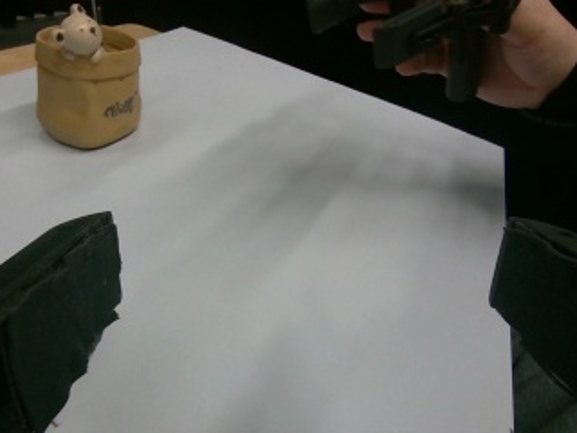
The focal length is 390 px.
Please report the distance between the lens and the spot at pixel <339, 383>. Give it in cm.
21.5 centimeters

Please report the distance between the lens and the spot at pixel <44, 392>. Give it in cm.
5.8 centimeters

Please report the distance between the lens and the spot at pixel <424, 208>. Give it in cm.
37.1 centimeters

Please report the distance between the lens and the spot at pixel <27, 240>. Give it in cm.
23.5 centimeters

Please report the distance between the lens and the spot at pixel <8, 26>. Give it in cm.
196.5 centimeters

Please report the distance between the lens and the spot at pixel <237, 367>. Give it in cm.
20.7 centimeters

